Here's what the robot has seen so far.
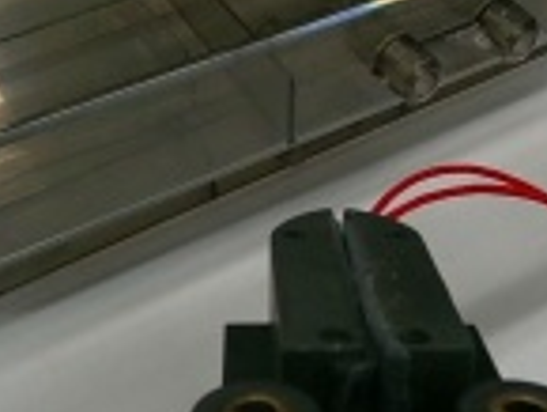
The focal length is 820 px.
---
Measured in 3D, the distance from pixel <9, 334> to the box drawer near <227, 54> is 0.12 metres.
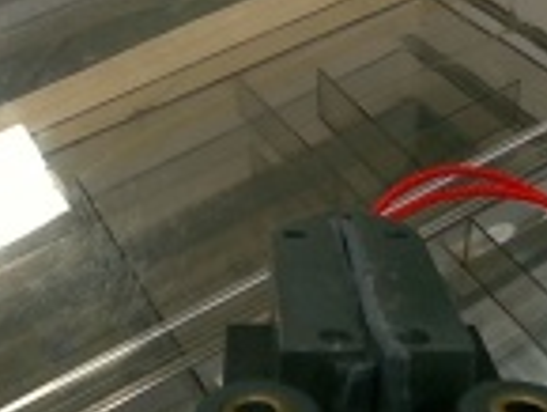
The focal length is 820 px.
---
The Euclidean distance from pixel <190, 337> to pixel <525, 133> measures 0.09 metres.
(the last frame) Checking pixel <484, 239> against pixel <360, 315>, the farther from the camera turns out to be pixel <484, 239>.
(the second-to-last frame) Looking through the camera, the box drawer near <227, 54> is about 0.15 metres away.
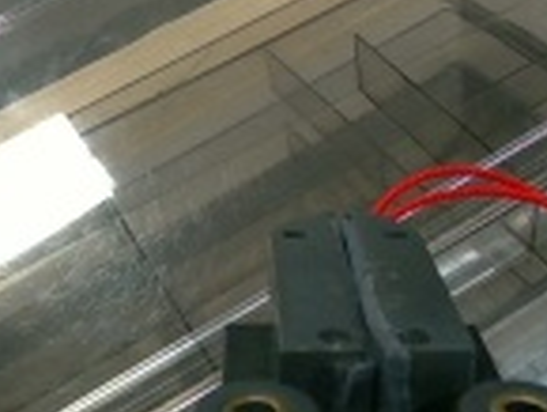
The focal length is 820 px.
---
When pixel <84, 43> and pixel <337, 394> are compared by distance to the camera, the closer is pixel <337, 394>.
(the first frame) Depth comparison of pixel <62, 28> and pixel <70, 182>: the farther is pixel <62, 28>.
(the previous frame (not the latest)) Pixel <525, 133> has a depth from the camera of 0.18 metres.
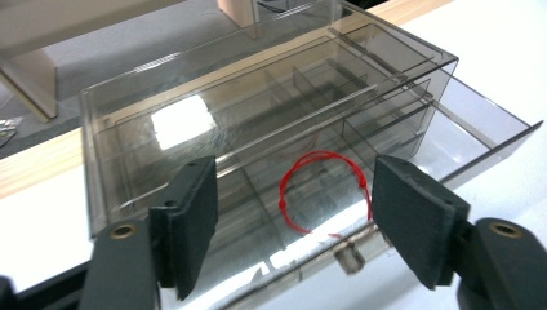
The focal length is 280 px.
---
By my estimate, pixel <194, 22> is 2.06 metres from the camera.
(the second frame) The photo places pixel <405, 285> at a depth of 0.09 metres.
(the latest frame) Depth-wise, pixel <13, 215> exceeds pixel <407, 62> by 0.07 metres.
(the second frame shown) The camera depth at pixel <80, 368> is 0.15 metres.
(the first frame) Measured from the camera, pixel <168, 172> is 0.16 metres away.
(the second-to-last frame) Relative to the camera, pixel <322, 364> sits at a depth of 0.08 metres.
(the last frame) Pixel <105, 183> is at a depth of 0.15 metres.
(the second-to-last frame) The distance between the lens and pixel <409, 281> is 0.09 metres.
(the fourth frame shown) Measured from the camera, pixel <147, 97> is 0.21 metres away.
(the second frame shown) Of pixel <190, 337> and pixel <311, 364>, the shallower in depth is pixel <311, 364>.
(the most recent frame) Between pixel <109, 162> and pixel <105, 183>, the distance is 0.02 metres.
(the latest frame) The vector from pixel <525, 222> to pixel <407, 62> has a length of 0.16 metres.
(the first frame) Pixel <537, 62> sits 0.30 metres from the camera.
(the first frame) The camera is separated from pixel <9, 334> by 0.23 metres.
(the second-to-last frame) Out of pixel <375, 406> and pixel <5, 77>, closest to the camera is pixel <375, 406>.
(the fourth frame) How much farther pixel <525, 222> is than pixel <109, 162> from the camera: 0.05 metres.
